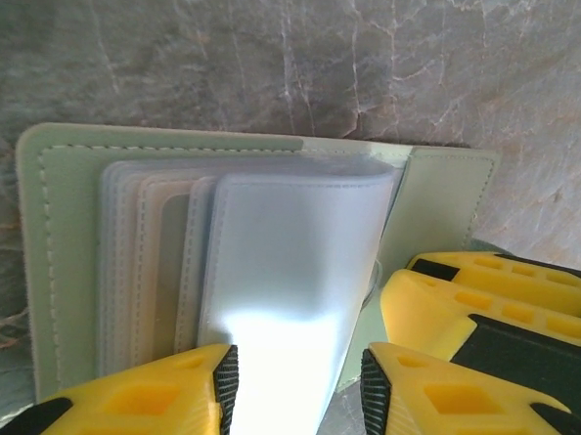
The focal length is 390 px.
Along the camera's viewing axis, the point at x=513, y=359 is 98 millimetres out.
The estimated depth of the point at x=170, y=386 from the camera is 70 millimetres.
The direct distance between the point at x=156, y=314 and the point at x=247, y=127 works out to 45 millimetres.
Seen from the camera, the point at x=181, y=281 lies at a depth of 82 millimetres.
